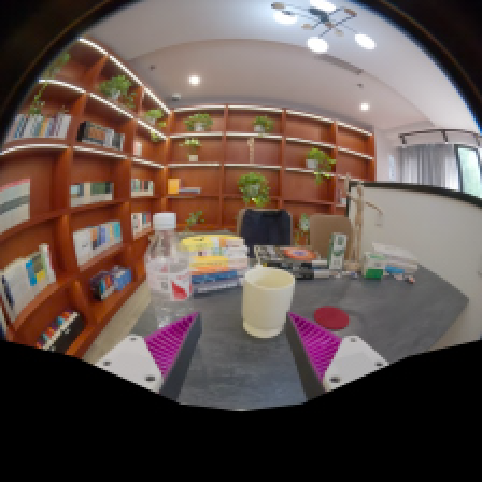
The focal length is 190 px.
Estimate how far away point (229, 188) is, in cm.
251.9
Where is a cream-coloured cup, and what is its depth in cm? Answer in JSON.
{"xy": [267, 291], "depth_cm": 28.0}
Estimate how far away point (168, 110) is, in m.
2.052
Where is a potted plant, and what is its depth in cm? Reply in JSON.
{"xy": [252, 186], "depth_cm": 229.8}
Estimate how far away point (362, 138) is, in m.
2.286
